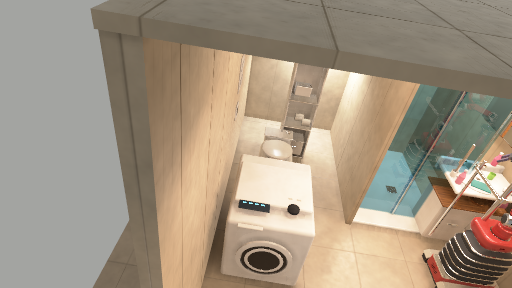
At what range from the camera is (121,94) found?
790mm

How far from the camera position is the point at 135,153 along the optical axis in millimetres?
902

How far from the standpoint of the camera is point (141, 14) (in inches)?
24.97

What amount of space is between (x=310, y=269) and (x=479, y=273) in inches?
64.96

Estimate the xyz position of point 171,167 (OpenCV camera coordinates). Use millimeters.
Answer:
(-309, 86, 1141)

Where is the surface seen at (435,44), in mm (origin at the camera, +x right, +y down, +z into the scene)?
(435, -241, 755)

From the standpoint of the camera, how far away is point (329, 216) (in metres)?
3.987

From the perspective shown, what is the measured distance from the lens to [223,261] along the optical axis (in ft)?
9.905

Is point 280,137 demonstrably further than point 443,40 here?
Yes

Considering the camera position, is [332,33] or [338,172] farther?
[338,172]

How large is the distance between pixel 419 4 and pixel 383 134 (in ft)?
7.184

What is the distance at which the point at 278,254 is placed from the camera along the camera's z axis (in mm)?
2787

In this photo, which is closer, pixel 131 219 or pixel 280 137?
pixel 131 219

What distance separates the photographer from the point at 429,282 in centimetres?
341.7

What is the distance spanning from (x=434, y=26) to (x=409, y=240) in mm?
3589

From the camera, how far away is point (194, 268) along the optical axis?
228.0 cm

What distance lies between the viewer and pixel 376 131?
3.411m

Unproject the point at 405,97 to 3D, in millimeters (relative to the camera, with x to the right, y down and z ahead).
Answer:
(1367, -425, 2852)

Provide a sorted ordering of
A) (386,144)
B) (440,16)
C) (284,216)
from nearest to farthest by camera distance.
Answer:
(440,16)
(284,216)
(386,144)

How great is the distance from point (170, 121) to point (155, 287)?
0.776m

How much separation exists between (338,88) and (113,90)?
4.750m

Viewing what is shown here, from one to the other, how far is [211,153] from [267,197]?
91.7 cm

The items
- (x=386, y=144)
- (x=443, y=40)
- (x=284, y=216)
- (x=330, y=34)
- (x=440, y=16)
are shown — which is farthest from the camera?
(x=386, y=144)
